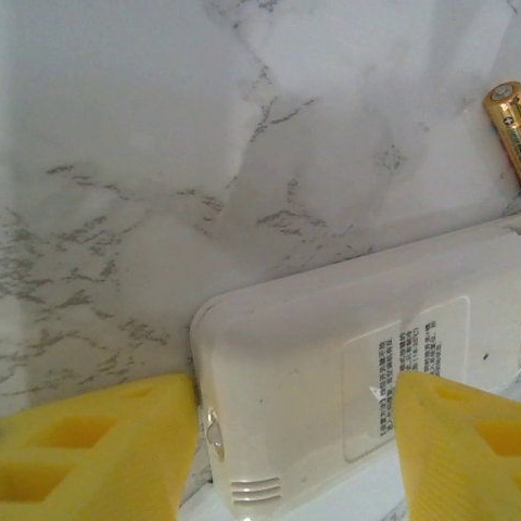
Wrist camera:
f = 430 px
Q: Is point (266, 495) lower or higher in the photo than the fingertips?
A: lower
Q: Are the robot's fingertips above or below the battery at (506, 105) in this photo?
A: below
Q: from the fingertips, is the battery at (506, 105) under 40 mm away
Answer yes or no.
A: no
